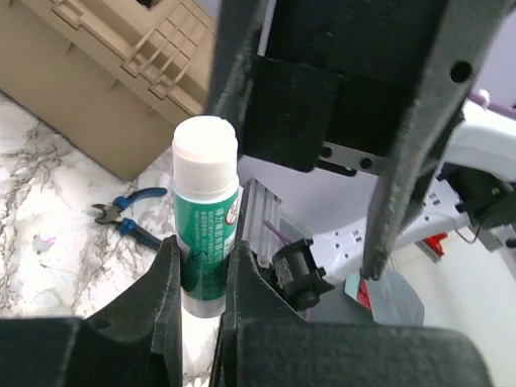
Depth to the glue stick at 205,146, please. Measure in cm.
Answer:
Maybe 10.2 centimetres.
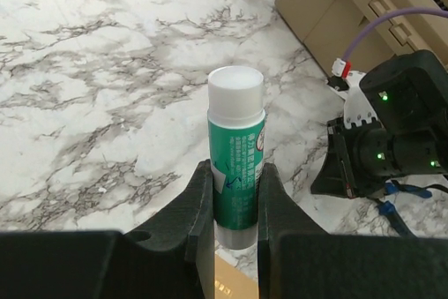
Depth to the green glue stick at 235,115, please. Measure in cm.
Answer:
Maybe 10.8 centimetres.
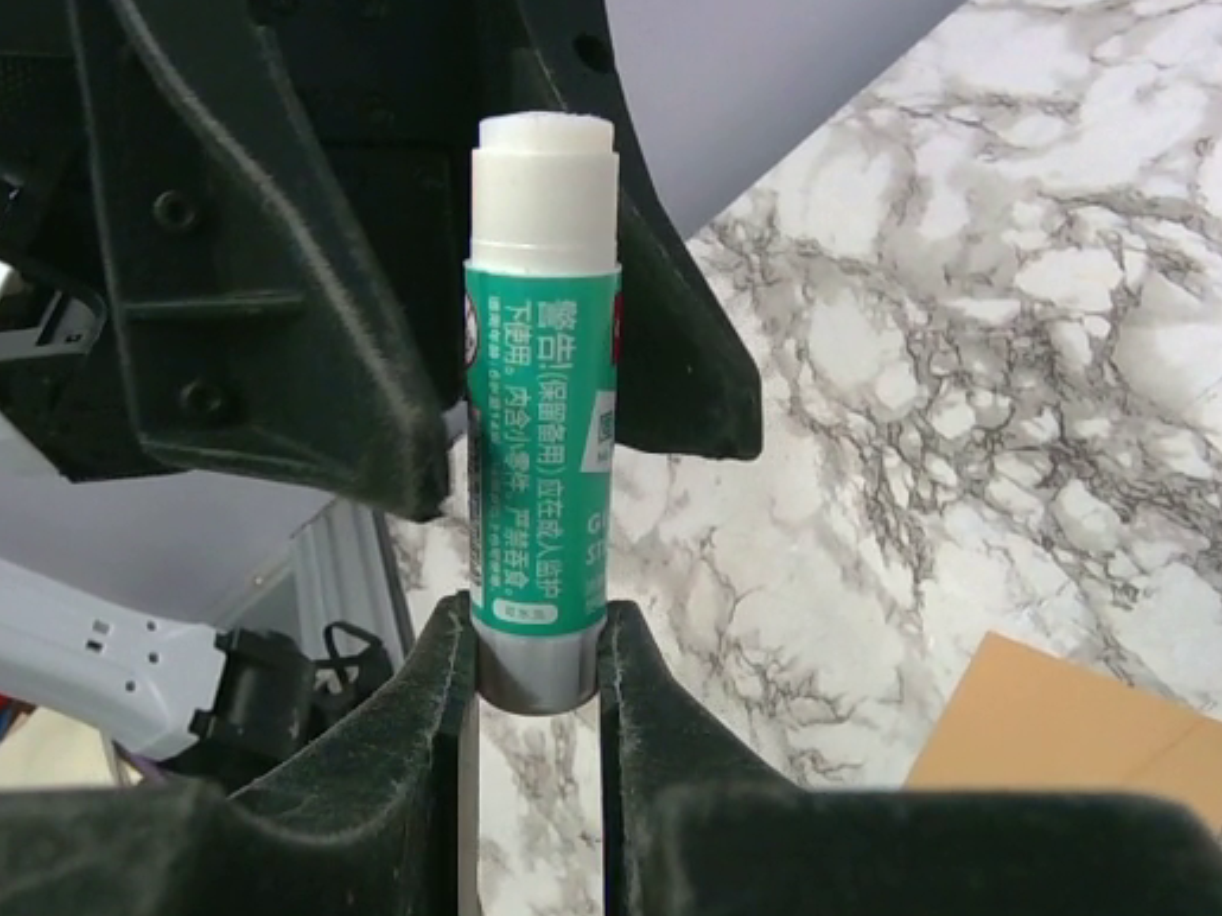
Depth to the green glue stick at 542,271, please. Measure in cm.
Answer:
Maybe 10.6 centimetres.
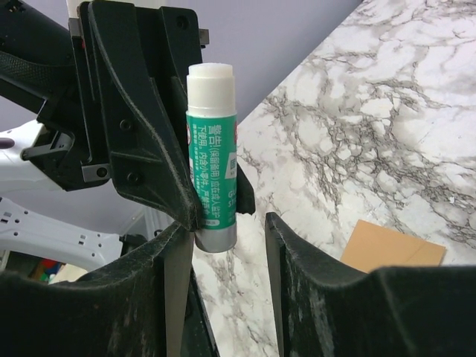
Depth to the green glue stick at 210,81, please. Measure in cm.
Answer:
Maybe 9.9 centimetres.
